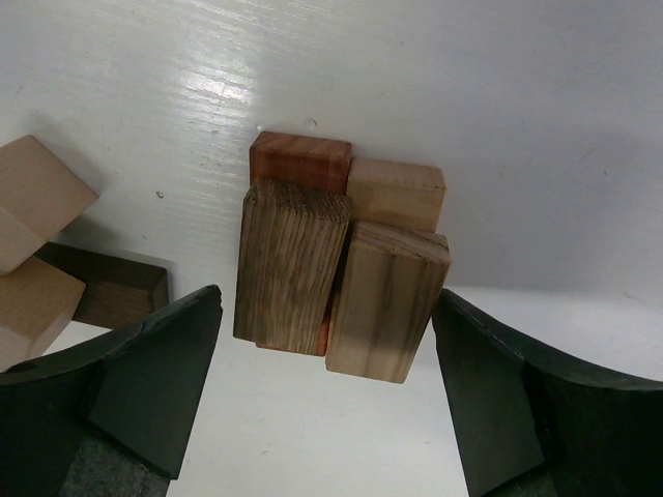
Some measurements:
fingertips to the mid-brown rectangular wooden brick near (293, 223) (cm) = 4.2
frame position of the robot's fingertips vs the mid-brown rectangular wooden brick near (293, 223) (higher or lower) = lower
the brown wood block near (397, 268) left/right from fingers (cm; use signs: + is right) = +2.3
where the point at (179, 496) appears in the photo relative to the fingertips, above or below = below
